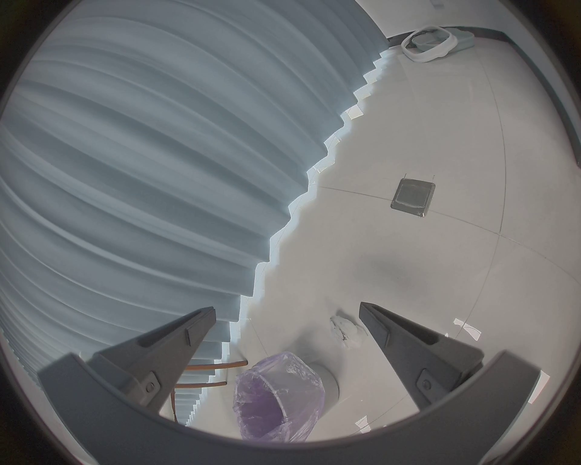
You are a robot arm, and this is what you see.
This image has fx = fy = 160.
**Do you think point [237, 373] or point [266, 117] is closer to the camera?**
point [266, 117]

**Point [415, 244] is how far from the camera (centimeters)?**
around 36.0cm

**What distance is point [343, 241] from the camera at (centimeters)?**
around 54.5cm

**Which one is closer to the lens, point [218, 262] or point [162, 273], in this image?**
point [162, 273]

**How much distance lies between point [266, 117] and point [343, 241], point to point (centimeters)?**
around 58.6cm

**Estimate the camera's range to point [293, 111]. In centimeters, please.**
around 59.3cm

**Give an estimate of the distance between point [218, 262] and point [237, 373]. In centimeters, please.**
around 67.6cm

